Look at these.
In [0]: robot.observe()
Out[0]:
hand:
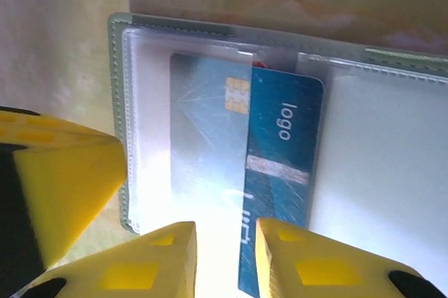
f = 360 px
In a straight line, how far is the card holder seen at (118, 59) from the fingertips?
0.086m
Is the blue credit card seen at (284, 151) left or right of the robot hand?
right
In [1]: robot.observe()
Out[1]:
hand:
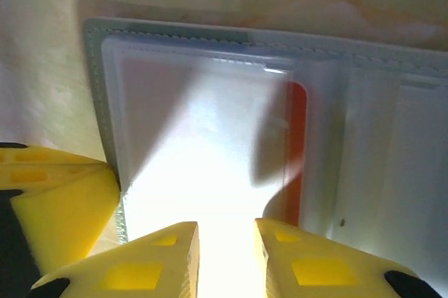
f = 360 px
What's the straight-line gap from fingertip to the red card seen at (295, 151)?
0.030m
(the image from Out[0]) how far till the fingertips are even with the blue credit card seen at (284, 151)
0.023m
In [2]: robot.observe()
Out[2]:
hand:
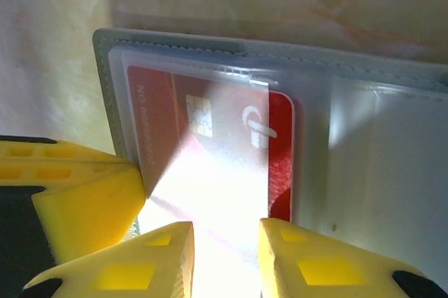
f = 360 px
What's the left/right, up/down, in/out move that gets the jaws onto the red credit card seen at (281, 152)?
right by 0.013m, up by 0.025m, forward by 0.001m
